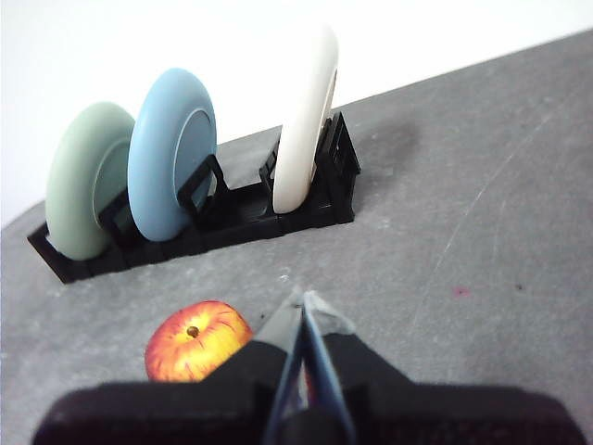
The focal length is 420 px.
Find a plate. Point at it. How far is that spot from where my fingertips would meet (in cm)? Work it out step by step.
Where the fingertips would meet: pixel (303, 301), depth ≈ 13.4 cm
Plate: pixel (173, 138), depth ≈ 41.3 cm
Ahead = object depth - fingertip depth = 41.3 - 13.4 = 27.9 cm
Right of the fingertips ≈ -12.8 cm
Down from the fingertips ≈ -10.7 cm
Distance = √(ahead² + right² + down²) = √(27.9² + (-12.8)² + (-10.7)²) = 32.5 cm
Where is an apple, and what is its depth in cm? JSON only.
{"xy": [205, 333], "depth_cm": 25.8}
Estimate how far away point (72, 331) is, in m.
0.446
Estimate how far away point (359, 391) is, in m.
0.067
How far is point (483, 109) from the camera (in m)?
0.531
